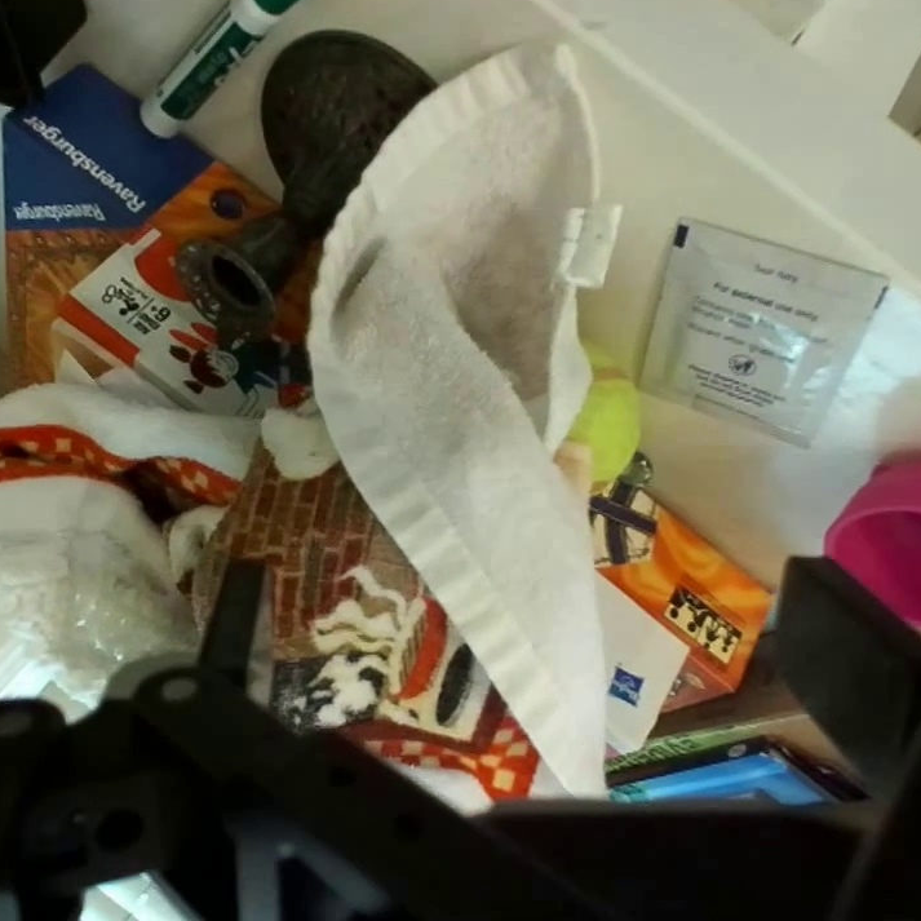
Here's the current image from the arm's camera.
Teleop here, how wide is the small white packet so I can set the jaws?
A) 11.0 inches B) 2.5 inches C) 22.9 inches D) 5.3 inches
B
Which one is more distant from the lens: the yellow-green ball or the crumpled white towel?
A) the crumpled white towel B) the yellow-green ball
B
Find the distance between the small white packet and the camera.
A) 19.3 inches B) 12.3 inches
B
